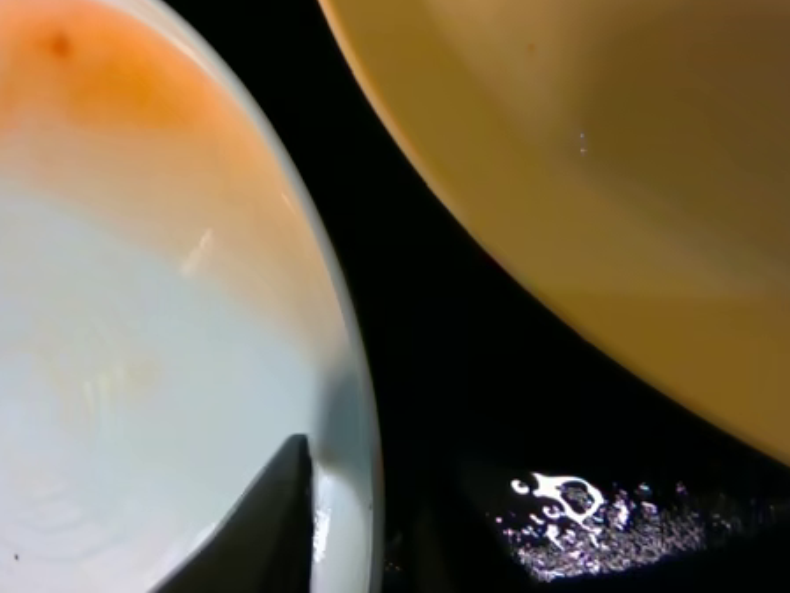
Distance the end effector must still advance to draw even with the yellow plate seen at (650, 109)? (in mm)
6 mm.
Looking at this frame, should the TCP go left to align with the yellow plate seen at (650, 109)? Reply YES or NO.
NO.
